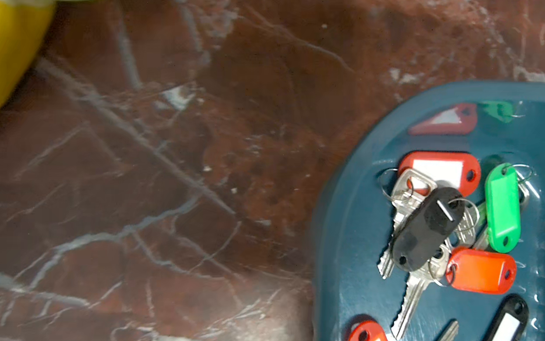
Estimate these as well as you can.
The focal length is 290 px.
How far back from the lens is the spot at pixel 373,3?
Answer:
15.3 cm.
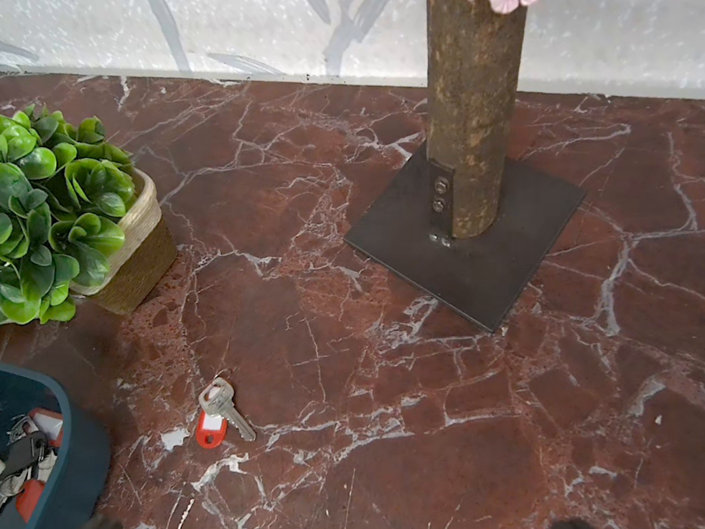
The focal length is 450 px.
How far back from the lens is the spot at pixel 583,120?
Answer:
41.4 cm.
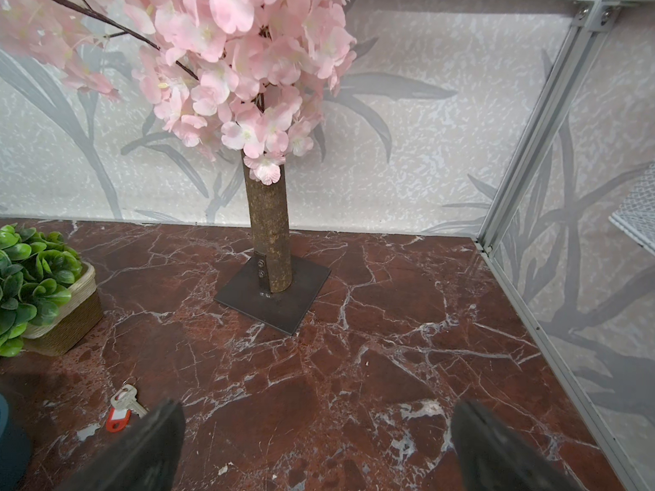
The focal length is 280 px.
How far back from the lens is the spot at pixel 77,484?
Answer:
5.8 cm.
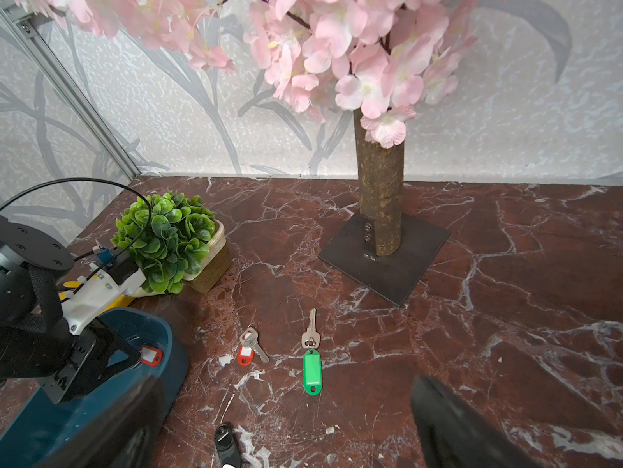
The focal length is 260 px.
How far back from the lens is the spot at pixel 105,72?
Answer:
56.4 cm.
